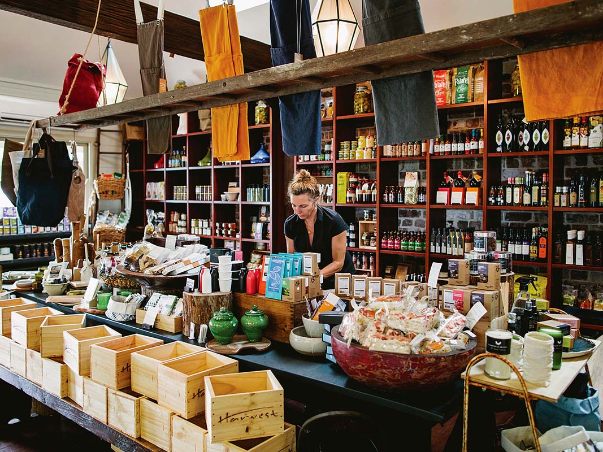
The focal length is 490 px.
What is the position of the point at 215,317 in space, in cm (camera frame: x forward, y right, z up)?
(255, -45, -48)

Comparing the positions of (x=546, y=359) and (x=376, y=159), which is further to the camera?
(x=376, y=159)

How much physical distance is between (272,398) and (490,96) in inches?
135

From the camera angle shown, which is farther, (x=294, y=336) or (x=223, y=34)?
(x=223, y=34)

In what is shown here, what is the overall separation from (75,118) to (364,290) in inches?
103

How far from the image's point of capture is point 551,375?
202cm

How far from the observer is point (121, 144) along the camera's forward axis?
776cm

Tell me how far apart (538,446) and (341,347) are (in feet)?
2.64

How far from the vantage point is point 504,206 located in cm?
421

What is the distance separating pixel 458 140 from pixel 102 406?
141 inches

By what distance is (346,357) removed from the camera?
1910mm

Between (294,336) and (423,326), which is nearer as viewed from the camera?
(423,326)

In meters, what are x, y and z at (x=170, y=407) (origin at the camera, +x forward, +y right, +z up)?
(2.13, -0.57, -0.79)

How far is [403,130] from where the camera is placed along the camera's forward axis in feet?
7.39

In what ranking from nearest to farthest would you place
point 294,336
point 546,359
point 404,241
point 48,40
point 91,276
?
1. point 546,359
2. point 294,336
3. point 91,276
4. point 404,241
5. point 48,40

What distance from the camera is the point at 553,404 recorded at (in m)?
2.52

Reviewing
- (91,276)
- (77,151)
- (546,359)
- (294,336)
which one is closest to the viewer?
(546,359)

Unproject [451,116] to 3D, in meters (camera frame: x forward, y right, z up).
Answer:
(4.74, 1.47, 1.07)

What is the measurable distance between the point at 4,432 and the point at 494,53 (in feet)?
12.3

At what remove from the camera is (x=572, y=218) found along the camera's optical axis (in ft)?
13.8

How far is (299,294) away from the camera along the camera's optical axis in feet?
8.37

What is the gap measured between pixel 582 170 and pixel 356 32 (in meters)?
2.65

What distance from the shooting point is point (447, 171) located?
479 centimetres
